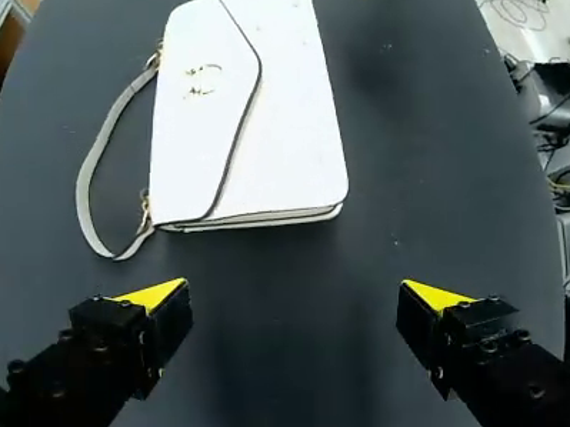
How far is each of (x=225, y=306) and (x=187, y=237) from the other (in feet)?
0.201

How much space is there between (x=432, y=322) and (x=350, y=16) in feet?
0.985

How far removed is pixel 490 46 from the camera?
252mm

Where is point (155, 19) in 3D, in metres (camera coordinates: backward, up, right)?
(-0.272, 0.219, -0.154)

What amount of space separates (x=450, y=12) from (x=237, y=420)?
1.570ft

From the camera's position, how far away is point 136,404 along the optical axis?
0.213m

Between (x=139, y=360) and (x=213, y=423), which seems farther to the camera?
(x=213, y=423)

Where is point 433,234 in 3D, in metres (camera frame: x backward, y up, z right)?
(-0.226, -0.020, 0.121)

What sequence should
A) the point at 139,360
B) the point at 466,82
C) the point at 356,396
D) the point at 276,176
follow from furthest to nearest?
the point at 466,82 > the point at 356,396 > the point at 276,176 > the point at 139,360

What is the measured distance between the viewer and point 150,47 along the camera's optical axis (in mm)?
265

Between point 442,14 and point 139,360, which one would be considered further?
point 442,14

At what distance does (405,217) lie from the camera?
22.9 centimetres

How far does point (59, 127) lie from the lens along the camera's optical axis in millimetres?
256

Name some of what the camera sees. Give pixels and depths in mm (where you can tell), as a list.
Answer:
- small metal ring clasp (202, 74)
- bag (245, 113): 185 mm

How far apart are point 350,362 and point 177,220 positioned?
0.166 metres

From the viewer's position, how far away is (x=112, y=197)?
0.241 meters

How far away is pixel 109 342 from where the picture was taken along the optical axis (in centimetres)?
6.2

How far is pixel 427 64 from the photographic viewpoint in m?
0.250
